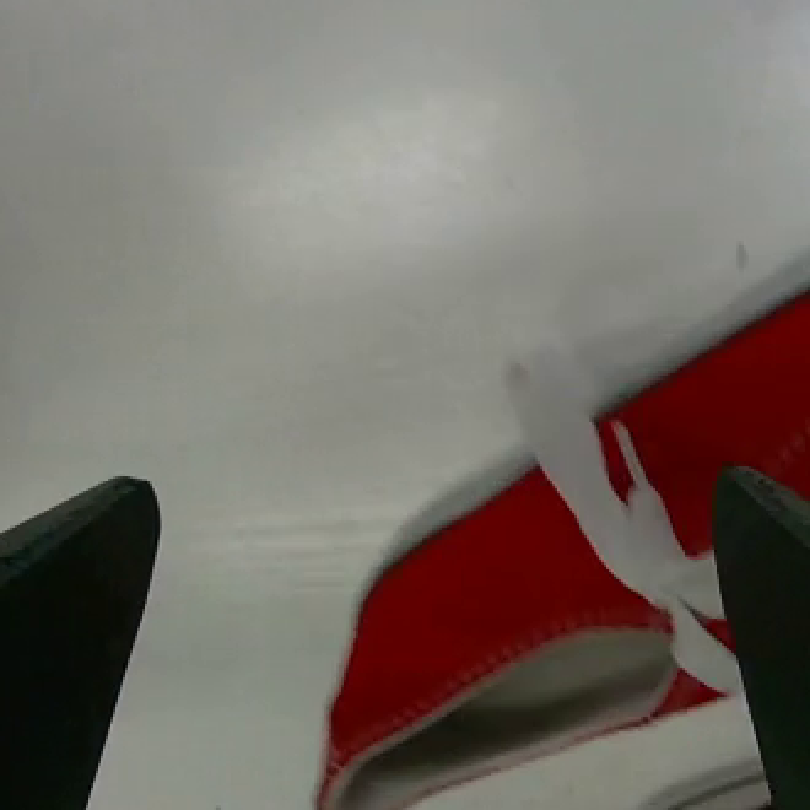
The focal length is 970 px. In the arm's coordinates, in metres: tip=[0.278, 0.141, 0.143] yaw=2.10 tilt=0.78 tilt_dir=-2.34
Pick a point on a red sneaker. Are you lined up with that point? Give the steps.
Red sneaker: pixel (541, 619)
Going straight down, the gripper lands at: (561, 384)
Gap right in the image ≈ 0.002 m
Gap up in the image ≈ -0.051 m
Image right, in the arm's axes = (cos(yaw), sin(yaw)) = (cos(2.10), sin(2.10)) = (-0.505, 0.863)
Image up, in the arm's axes = (-sin(yaw), cos(yaw)) = (-0.863, -0.505)
Move = gap right × image right + gap up × image up = 0.002 × (-0.505, 0.863) + (-0.051) × (-0.863, -0.505) = (0.043, 0.027) m
New position = tip + move = (0.278, 0.141) + (0.043, 0.027) = (0.321, 0.168) m
Distance to move = √(0.043² + 0.027²) = 0.051 m
Lined up (within 0.02 m)? 0.051 ≥ 0.02, so no
